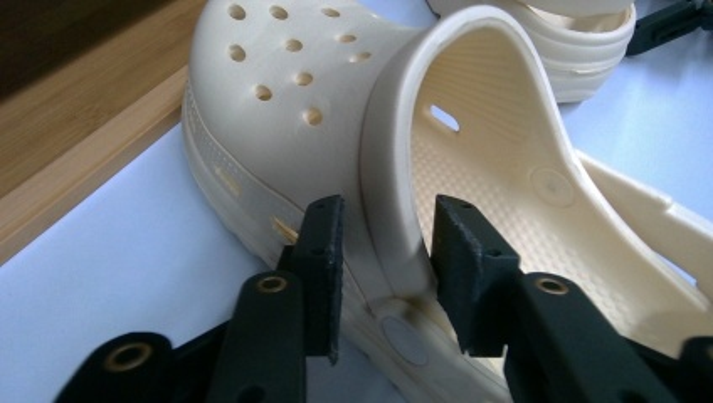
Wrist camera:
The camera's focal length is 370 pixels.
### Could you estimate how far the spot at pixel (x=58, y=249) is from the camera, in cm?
16 centimeters

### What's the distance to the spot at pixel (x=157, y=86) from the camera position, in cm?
20 centimeters

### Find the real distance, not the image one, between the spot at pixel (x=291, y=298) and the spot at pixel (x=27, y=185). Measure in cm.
17 centimeters

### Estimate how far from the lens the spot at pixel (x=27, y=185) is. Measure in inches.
7 inches

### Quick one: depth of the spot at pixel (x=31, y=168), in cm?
17 centimeters

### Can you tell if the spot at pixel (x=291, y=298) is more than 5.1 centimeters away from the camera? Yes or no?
yes

